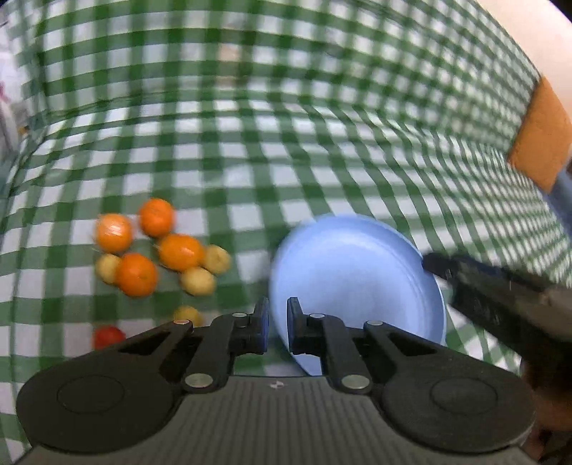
> camera to the spot at pixel [248, 115] distance pls
(in centimeters)
The camera sees the spot at pixel [248, 115] at a depth of 39.6 cm.
> What's the distance to the spot at pixel [281, 331] from the camera position (centimeters)?
The spot at pixel [281, 331] has a depth from the camera of 21.3 cm.
> Is the spot at pixel [444, 166] or the spot at pixel [365, 18] the nearer one?
From the camera's viewpoint, the closer of the spot at pixel [444, 166] and the spot at pixel [365, 18] is the spot at pixel [365, 18].
